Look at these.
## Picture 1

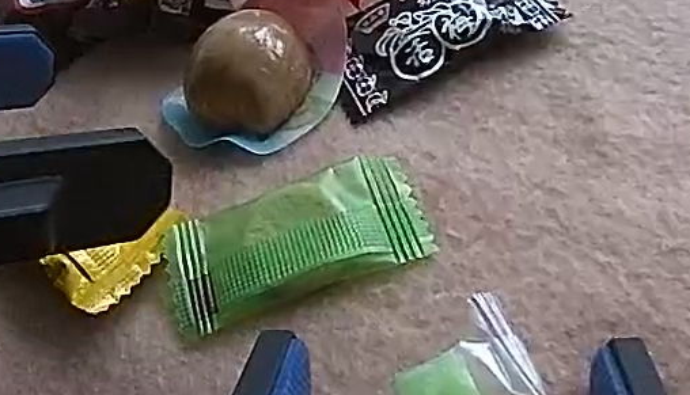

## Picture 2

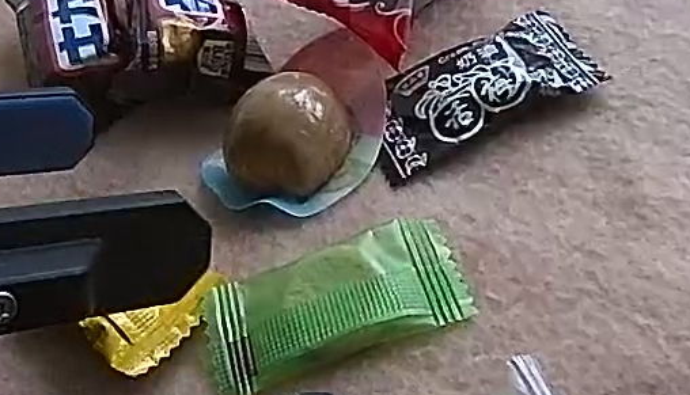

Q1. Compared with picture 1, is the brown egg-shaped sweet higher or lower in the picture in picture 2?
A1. Lower

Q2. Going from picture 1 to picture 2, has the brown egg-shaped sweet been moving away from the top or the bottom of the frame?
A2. The top

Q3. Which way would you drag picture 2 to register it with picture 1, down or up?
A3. Up

